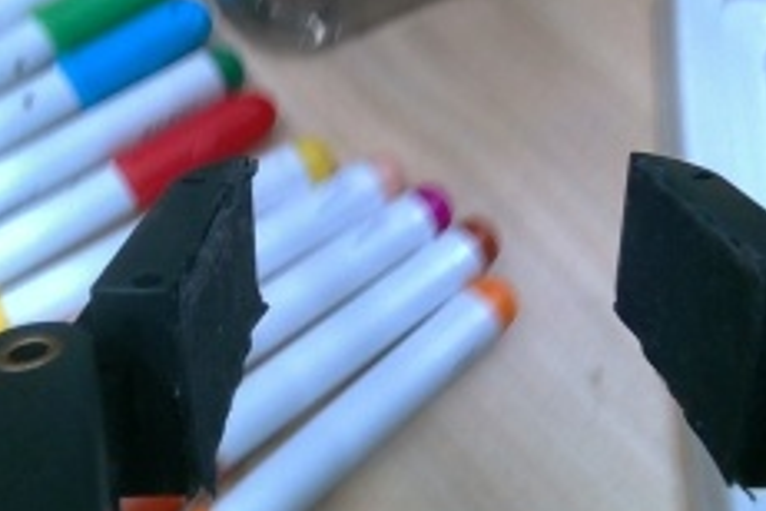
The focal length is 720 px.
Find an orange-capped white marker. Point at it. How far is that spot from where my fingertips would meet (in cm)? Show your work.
Where the fingertips would meet: pixel (437, 198), depth ≈ 11.2 cm
Orange-capped white marker: pixel (276, 486), depth ≈ 15.9 cm
Ahead = object depth - fingertip depth = 15.9 - 11.2 = 4.7 cm
Right of the fingertips ≈ -3.2 cm
Down from the fingertips ≈ 6.6 cm
Straight-line distance = √(ahead² + right² + down²) = √(4.7² + (-3.2)² + 6.6²) = 8.7 cm
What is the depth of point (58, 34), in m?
0.21
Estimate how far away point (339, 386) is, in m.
0.18
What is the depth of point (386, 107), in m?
0.22
